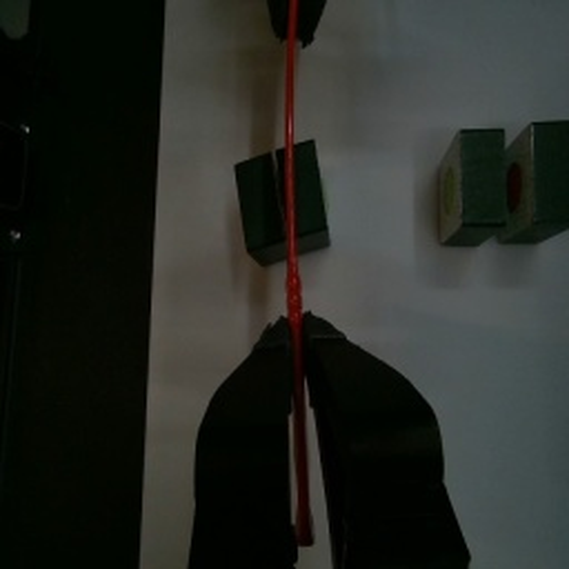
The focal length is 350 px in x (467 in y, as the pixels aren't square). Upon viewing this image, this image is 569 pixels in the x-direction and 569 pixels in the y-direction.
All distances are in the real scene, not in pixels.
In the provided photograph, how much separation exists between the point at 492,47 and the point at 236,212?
138 mm

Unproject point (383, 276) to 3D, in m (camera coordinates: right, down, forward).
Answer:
(0.046, -0.003, 0.167)

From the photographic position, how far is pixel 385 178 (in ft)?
0.56

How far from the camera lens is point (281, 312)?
172mm

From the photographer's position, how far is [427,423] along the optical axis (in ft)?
0.24

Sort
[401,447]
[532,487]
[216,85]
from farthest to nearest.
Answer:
[216,85] > [532,487] > [401,447]

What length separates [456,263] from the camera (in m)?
0.16

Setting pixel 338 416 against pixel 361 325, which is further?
pixel 361 325

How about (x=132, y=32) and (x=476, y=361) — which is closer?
(x=476, y=361)

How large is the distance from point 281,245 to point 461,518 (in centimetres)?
12.4

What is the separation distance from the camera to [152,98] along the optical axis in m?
0.19

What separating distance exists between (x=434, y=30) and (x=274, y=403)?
0.539 ft

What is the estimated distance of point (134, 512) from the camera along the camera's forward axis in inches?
6.88

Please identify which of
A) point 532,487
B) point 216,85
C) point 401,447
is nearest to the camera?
point 401,447

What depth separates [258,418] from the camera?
0.251 feet

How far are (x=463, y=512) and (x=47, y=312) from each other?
0.729 feet

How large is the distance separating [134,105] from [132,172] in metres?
0.03

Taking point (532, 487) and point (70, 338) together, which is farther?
point (70, 338)

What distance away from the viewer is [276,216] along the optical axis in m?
0.14

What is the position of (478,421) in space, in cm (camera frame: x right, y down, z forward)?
(8.8, 4.7, 15.8)

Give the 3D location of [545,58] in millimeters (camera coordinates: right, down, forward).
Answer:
(123, -80, 163)

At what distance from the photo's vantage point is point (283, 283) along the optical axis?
172mm

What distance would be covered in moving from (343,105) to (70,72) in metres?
0.15
